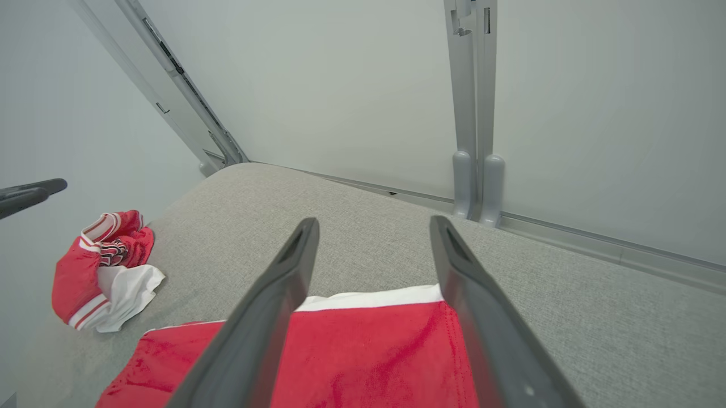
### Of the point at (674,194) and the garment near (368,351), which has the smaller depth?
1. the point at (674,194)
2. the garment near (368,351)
2.

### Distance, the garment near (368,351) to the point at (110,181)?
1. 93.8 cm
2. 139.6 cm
1.

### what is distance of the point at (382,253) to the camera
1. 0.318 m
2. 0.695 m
1.

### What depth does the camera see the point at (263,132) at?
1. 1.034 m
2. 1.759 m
1.

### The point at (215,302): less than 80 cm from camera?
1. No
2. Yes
2.

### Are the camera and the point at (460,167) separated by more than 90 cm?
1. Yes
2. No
2.

